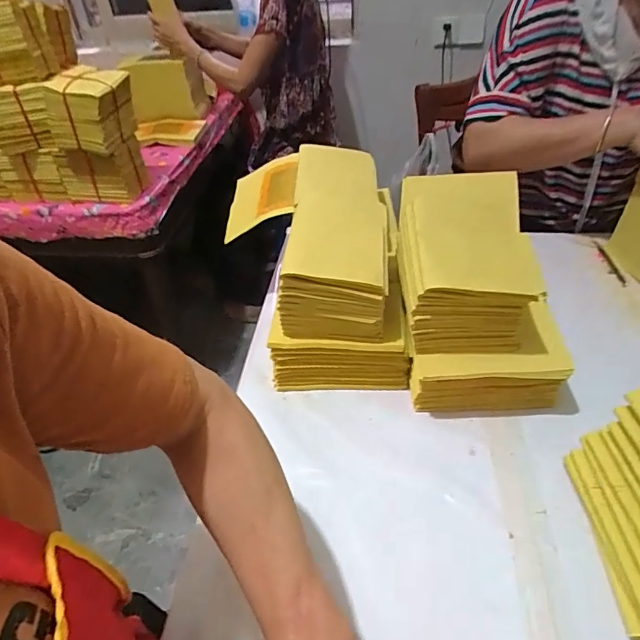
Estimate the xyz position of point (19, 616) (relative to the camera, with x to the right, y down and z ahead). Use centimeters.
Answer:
(-11.3, 11.1, 17.3)

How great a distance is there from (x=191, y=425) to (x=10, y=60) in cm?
112.9

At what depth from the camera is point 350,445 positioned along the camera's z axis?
0.524 metres

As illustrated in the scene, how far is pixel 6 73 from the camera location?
1030 mm

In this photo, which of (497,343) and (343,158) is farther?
(343,158)

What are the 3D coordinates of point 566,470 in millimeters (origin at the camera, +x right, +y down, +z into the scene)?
(253, 154, 474)

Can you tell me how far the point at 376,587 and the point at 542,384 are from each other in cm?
27.8

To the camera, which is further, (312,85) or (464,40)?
(464,40)

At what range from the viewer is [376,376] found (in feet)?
1.871

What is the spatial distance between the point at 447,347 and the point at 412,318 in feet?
0.194

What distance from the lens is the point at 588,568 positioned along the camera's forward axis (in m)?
0.407

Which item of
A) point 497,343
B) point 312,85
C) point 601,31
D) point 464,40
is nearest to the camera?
point 497,343

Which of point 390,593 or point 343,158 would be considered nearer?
point 390,593

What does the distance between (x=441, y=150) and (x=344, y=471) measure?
1.038 m

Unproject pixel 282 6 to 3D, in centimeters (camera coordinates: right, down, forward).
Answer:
(-10.3, -85.9, 126.7)

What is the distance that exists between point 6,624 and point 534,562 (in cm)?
41.2

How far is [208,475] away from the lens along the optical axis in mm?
310

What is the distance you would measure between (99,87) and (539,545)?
116.9cm

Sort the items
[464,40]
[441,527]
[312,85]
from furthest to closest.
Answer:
1. [464,40]
2. [312,85]
3. [441,527]

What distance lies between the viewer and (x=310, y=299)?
1.674ft

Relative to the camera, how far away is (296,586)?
294 mm

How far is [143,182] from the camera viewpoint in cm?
121.0

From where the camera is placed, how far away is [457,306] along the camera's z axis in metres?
0.483
